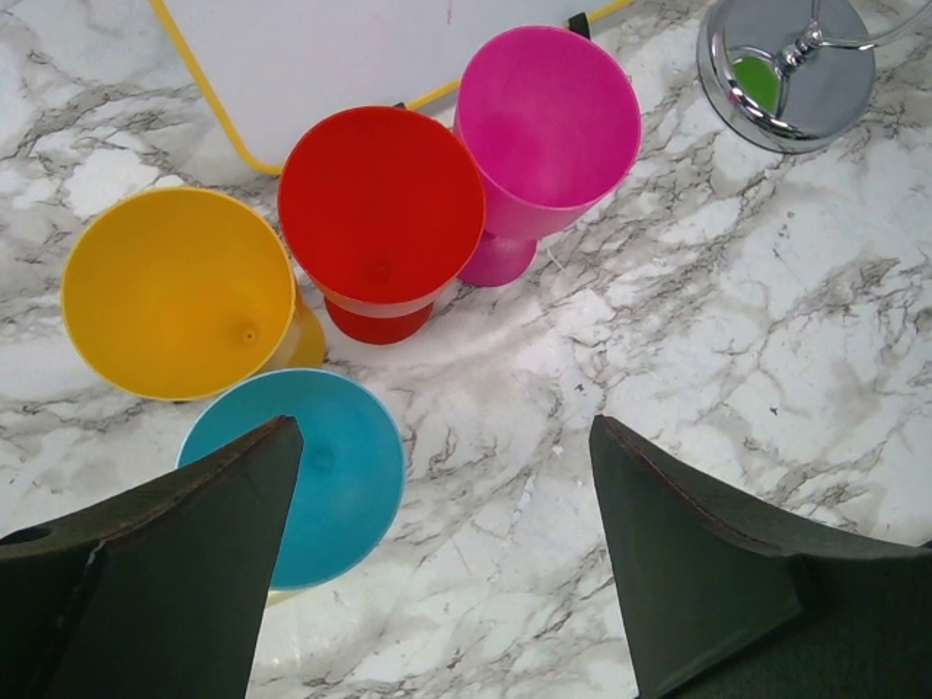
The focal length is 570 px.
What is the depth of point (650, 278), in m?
0.424
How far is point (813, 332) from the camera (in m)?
0.440
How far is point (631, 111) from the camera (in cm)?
25.5
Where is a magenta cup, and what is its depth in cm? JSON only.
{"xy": [548, 115], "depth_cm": 29.9}
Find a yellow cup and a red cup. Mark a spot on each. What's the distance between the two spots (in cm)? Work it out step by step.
Yellow cup: pixel (182, 305), depth ≈ 27.2 cm
Red cup: pixel (380, 188), depth ≈ 28.0 cm
Gap across the image ≈ 11.0 cm
Depth gap = 28.0 - 27.2 = 0.8 cm
Total distance = √(gap across the image² + depth gap²) = √(11.0² + 0.8²) = 11.0 cm
